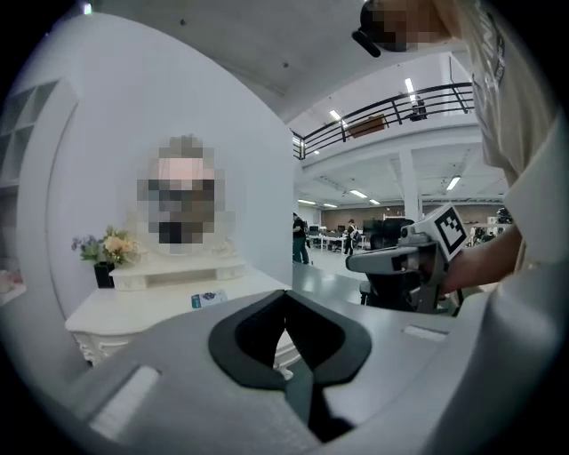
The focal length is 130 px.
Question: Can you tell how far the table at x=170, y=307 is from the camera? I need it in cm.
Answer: 39.9 centimetres

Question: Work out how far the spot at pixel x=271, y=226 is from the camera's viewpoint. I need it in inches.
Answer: 45.1 inches

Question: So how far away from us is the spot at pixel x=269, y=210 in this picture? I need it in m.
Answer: 1.132 metres

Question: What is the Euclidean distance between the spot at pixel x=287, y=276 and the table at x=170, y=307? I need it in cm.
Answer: 101.5 centimetres

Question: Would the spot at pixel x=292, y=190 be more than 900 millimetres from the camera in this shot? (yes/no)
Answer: Yes

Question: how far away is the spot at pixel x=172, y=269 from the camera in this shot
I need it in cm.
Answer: 57.2 centimetres

